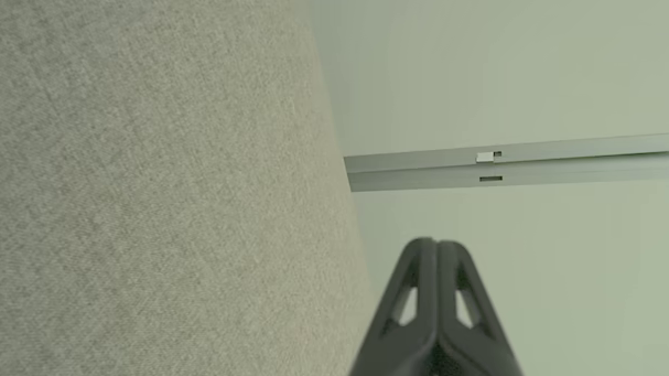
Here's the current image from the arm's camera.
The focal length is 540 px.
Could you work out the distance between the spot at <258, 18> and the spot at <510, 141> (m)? 0.532m
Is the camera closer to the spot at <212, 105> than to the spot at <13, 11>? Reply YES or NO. NO
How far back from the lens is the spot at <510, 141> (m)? 0.735m
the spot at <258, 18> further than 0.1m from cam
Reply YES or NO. YES
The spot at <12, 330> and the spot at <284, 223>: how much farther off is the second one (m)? 0.150m
